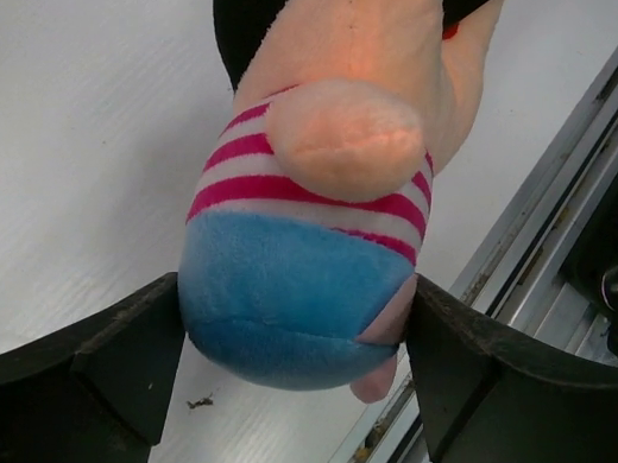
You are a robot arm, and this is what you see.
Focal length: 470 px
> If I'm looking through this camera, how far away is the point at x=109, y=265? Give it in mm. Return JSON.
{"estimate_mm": 224}
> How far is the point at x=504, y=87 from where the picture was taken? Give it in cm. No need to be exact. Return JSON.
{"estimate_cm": 29}
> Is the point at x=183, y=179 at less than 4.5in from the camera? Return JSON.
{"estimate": false}
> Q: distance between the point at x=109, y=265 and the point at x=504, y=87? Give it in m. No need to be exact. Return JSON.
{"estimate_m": 0.26}
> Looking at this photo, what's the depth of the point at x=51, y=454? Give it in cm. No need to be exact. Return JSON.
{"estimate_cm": 7}
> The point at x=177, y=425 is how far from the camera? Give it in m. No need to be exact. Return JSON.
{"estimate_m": 0.22}
